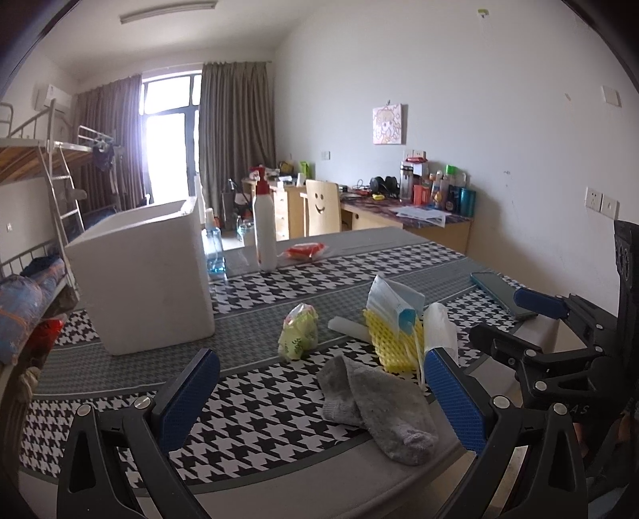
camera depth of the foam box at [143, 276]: 217 mm
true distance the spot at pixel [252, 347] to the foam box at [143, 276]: 153 mm
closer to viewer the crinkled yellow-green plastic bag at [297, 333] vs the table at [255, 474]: the table
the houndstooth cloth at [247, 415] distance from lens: 193 mm
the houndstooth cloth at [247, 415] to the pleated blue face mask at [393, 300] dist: 189 mm
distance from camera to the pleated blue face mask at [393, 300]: 256 mm
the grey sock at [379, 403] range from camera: 193 mm
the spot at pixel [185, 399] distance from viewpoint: 71 mm
